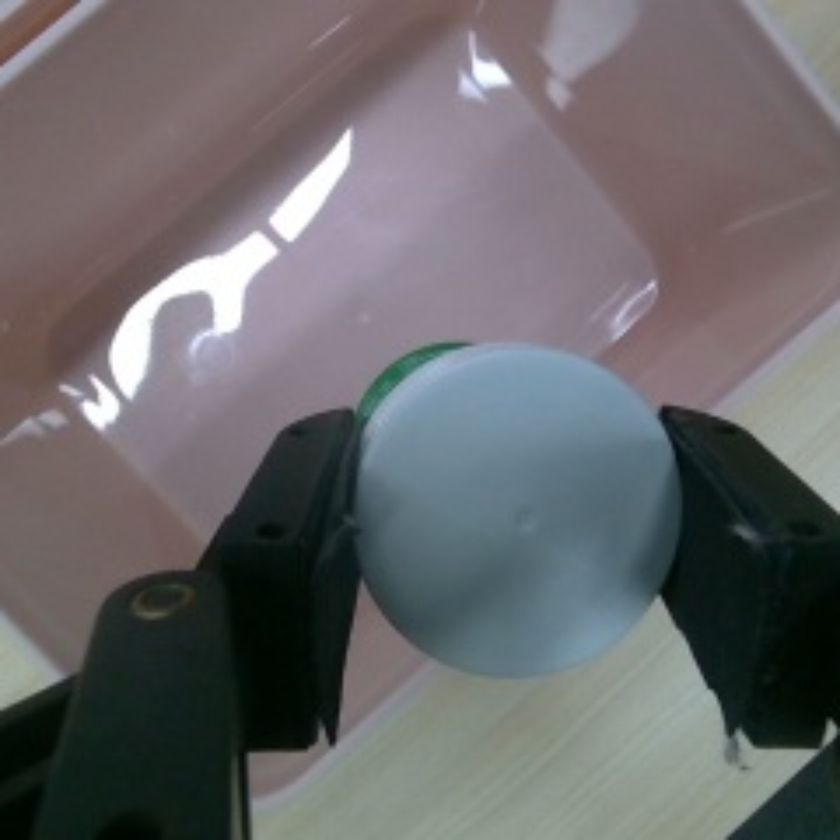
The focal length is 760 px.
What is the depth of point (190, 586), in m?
0.07
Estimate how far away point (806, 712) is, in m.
0.08
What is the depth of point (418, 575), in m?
0.09
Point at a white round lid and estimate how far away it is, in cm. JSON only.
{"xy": [519, 481], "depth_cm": 9.0}
